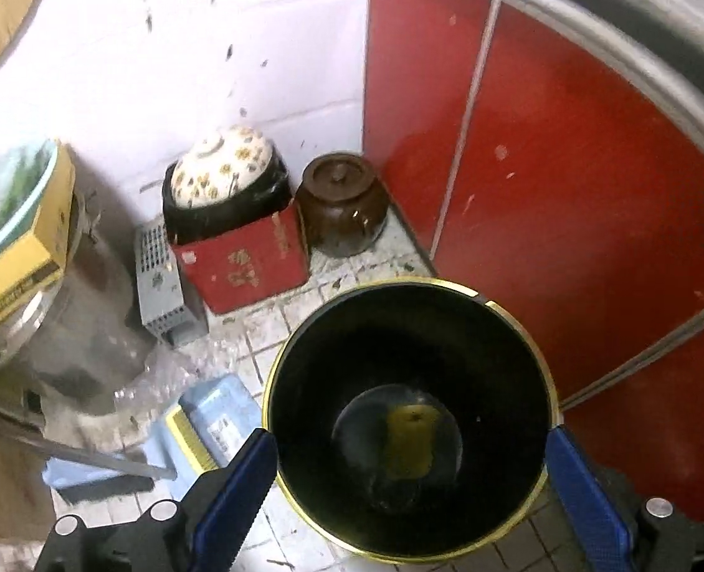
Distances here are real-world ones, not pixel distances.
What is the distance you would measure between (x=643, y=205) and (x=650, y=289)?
3.25 inches

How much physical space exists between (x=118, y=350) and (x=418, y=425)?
649 millimetres

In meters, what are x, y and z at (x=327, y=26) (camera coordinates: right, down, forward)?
(-0.071, -0.539, 0.663)

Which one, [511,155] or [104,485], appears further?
[104,485]

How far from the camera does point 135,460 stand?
2.324 ft

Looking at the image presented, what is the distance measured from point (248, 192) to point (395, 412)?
462 mm

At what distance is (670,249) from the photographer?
247 millimetres

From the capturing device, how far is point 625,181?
276 mm

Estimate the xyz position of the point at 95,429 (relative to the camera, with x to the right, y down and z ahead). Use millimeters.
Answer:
(-649, 322, 743)

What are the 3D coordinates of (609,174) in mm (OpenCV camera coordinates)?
(236, -114, 292)

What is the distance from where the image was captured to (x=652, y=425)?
1.027ft

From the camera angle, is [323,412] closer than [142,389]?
Yes

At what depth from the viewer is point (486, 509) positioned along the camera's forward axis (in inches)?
11.67

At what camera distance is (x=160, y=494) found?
26.24 inches

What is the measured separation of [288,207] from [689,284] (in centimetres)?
64.7

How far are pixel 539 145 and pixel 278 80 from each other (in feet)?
1.935

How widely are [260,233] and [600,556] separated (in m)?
0.721

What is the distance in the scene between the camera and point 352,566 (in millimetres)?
600

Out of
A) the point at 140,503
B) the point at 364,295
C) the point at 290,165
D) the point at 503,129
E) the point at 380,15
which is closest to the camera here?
the point at 364,295

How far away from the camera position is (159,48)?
0.562 m

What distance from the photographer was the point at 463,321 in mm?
363

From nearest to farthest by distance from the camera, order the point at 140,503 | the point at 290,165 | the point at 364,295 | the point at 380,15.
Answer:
1. the point at 364,295
2. the point at 380,15
3. the point at 140,503
4. the point at 290,165

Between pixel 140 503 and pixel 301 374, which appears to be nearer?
pixel 301 374
